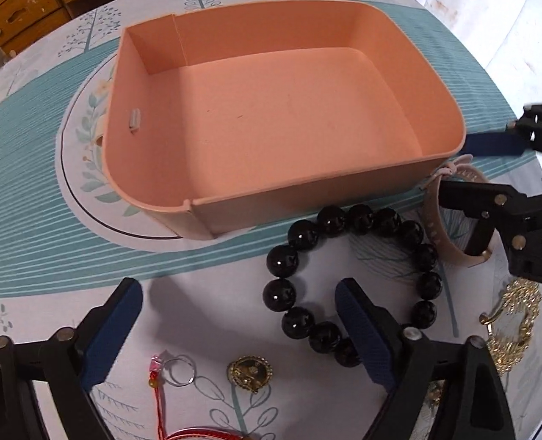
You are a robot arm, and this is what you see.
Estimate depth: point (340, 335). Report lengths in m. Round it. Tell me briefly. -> The depth of point (340, 335) is 0.11 m.
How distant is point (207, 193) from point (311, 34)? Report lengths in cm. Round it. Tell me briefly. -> The actual distance between point (311, 34) and point (207, 193) is close to 14 cm.
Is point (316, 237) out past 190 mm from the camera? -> no
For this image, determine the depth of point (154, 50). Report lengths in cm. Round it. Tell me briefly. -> From the lens, point (154, 50) is about 13 cm away.
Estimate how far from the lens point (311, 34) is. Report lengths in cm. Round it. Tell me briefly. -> Point (311, 34) has a depth from the camera of 15 cm.
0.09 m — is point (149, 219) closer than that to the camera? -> no
